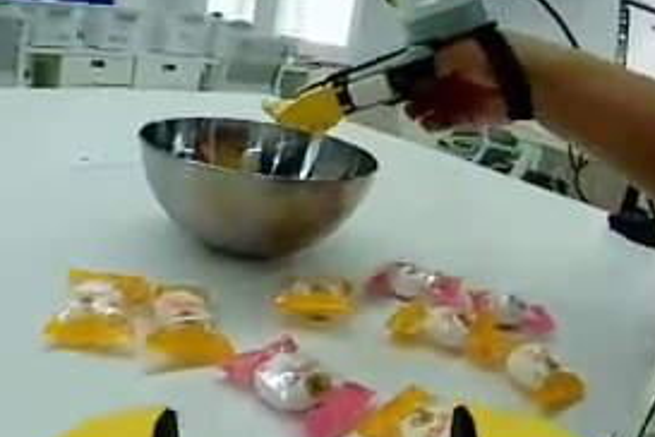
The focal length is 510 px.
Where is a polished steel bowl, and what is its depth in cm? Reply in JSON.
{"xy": [260, 190], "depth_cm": 33.2}
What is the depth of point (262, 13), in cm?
617.3
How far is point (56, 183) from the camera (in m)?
0.488
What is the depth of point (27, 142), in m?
0.618
